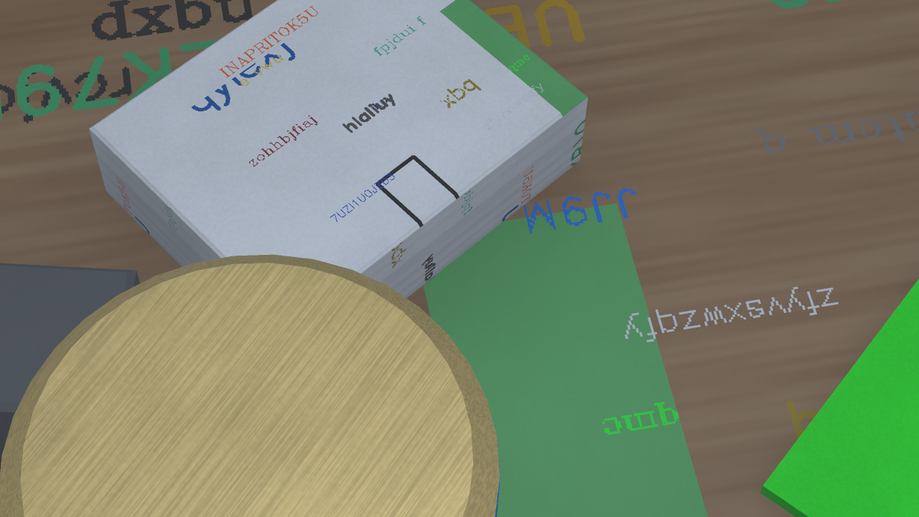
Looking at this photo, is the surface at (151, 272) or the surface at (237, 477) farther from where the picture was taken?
the surface at (151, 272)
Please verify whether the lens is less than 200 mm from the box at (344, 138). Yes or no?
no
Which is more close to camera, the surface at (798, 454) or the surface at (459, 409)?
the surface at (459, 409)
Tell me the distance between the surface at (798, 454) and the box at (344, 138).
about 121 mm
